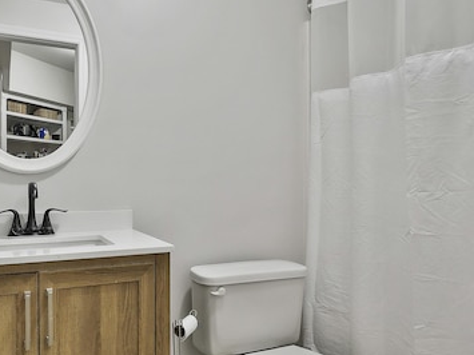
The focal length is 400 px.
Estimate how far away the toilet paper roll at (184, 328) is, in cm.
147.1
